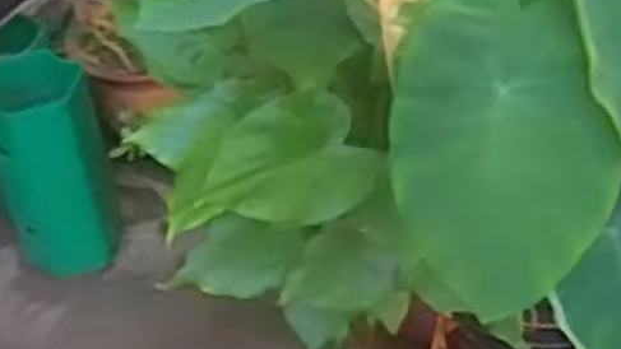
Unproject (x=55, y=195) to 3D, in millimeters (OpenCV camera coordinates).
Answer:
(-444, 36, 1807)

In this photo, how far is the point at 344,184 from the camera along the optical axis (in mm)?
1150

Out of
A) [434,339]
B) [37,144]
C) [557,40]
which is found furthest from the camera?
[37,144]

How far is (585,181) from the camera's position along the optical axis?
2.553ft

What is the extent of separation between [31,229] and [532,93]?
1319 mm

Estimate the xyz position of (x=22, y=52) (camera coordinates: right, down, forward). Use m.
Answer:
(-0.493, -0.210, 1.769)

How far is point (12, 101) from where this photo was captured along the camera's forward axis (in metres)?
1.736

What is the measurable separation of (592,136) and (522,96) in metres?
0.064

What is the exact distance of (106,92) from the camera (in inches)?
83.99

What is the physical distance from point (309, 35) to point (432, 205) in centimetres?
43.4

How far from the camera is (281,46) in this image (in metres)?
1.237

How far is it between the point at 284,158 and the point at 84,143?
28.79 inches

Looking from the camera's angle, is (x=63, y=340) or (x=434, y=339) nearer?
(x=434, y=339)

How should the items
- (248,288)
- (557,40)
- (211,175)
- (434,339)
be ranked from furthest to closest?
(434,339)
(248,288)
(211,175)
(557,40)

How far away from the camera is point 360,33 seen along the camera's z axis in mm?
1222

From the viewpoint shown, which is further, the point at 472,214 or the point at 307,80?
the point at 307,80

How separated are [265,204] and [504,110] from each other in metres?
0.411

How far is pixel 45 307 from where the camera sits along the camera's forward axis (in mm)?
1881

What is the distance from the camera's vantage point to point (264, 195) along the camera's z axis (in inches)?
45.16

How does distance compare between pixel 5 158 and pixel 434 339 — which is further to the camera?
pixel 5 158

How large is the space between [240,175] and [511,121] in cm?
41.0

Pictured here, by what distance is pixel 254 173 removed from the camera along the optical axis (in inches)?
44.68

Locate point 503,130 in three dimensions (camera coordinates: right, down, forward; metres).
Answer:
(0.154, -0.035, 0.801)
